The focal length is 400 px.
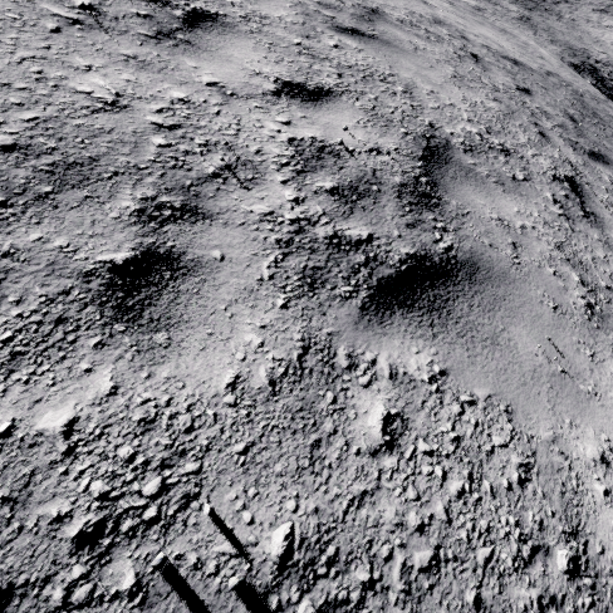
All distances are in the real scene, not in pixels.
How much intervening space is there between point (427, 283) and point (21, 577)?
198 cm

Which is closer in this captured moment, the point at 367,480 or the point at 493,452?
the point at 367,480

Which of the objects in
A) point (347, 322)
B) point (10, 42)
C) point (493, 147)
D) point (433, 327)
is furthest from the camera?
point (493, 147)

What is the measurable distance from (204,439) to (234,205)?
121 centimetres

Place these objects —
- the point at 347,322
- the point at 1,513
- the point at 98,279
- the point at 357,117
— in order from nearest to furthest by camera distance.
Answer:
1. the point at 1,513
2. the point at 98,279
3. the point at 347,322
4. the point at 357,117

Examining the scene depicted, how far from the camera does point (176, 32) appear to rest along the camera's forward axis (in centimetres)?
308

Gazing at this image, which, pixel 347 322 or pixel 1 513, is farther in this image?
pixel 347 322

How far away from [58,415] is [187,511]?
0.47m

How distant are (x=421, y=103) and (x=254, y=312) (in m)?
3.46

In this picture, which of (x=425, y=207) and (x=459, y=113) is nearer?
(x=425, y=207)

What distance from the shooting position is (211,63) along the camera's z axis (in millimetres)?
2969

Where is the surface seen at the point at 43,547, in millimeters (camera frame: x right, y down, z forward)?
(-639, 590, 994)

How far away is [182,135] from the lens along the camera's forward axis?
2.29 meters

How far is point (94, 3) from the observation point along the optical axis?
2900 mm

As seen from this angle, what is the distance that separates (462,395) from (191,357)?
3.84 ft

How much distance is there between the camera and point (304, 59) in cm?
365

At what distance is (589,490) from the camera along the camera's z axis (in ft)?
5.38

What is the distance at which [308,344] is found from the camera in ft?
5.41

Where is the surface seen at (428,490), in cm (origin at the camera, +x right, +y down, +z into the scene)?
(45, 67, 140)

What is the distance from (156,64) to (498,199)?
2.70 metres

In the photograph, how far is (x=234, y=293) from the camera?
66.7 inches

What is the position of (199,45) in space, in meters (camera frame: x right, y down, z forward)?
(-0.77, -1.88, 3.07)

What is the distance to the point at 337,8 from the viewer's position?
5435 millimetres
